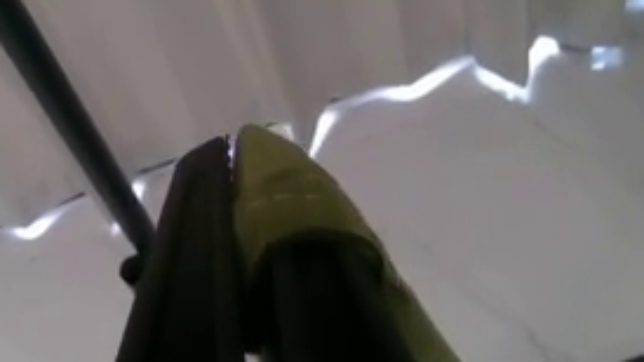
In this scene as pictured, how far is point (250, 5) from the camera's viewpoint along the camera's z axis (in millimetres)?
1249

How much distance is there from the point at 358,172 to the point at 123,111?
0.460 m

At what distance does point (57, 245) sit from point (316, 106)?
59.7 centimetres

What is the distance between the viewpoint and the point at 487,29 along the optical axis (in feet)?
4.825

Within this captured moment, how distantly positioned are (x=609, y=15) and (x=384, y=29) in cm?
39.4

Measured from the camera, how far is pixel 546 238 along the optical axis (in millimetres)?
1344

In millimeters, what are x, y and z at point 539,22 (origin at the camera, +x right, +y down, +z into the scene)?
(387, -292, 1496)

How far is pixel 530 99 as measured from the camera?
1.517 m

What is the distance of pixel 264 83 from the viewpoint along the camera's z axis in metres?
1.407

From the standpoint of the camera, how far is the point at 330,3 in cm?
136.0

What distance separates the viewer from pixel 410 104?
1.554m

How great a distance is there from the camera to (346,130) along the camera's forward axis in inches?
60.89

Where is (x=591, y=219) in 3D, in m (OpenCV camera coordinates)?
(0.429, 0.064, 1.352)

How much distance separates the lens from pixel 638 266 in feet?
4.242

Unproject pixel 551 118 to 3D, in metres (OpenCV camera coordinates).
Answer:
(0.403, -0.113, 1.484)

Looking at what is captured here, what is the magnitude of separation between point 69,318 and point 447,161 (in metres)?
0.770
